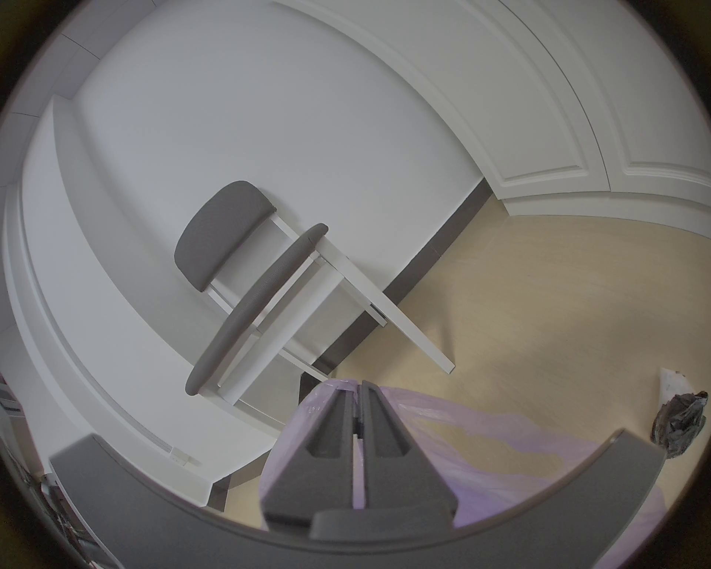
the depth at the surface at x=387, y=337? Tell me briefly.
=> 0.70 metres, roughly.
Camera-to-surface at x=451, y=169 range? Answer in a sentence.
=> It's about 0.72 metres away.
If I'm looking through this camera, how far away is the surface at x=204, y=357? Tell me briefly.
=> About 0.24 metres.
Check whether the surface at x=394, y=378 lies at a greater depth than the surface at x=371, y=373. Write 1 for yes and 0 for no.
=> 0
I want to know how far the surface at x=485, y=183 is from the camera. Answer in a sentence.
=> The surface at x=485, y=183 sits about 0.77 metres away.
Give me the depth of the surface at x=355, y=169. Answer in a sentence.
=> The camera is 0.65 metres from the surface at x=355, y=169.
